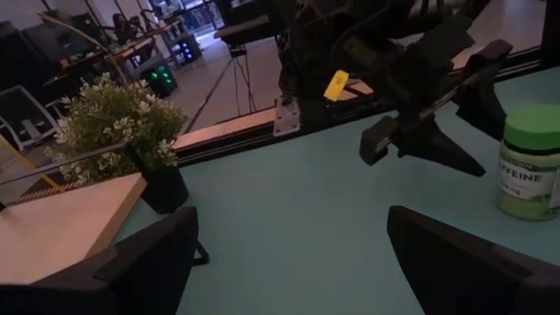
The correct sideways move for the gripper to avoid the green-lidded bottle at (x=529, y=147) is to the left.
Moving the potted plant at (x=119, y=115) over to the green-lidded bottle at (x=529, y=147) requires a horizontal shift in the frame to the right.
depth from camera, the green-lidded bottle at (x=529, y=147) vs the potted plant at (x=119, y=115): closer
